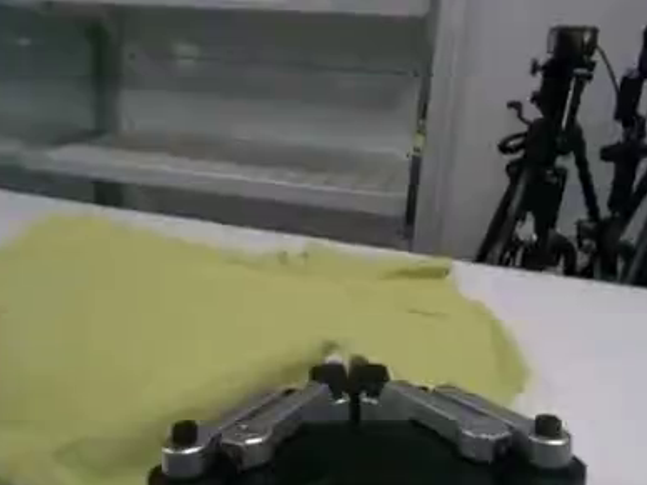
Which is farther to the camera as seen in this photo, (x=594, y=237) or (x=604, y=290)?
(x=594, y=237)

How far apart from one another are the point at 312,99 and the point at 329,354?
1.105 metres

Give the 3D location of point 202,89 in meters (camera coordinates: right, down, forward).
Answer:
(-0.322, -0.408, 1.489)

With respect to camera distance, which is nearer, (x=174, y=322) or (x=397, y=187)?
(x=174, y=322)

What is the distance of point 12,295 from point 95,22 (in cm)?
123.6

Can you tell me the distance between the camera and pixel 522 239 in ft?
3.534

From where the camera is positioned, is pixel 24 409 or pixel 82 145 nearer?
pixel 24 409

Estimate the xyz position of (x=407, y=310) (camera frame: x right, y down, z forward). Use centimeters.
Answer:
(7.2, 5.8, 47.1)

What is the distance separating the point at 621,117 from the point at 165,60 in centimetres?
111.6

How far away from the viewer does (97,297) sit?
0.469 m

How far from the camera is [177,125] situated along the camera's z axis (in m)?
1.542

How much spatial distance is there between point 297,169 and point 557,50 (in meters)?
0.576

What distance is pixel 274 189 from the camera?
3.692 feet

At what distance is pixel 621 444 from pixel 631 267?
85.4 cm

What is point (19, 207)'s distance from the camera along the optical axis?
689 millimetres

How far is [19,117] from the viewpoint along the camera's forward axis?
4.211 feet

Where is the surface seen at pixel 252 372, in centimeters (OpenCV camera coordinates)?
(-4.7, 8.6, 36.4)

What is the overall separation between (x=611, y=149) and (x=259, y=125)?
2.793 ft

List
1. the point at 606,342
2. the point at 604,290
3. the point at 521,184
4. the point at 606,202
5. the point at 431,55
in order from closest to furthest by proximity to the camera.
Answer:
the point at 606,342 → the point at 604,290 → the point at 431,55 → the point at 521,184 → the point at 606,202

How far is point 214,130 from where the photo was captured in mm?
1516

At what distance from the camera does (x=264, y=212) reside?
1.507m

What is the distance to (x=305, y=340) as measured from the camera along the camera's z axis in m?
0.415

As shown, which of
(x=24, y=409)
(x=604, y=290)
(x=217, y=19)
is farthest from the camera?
(x=217, y=19)
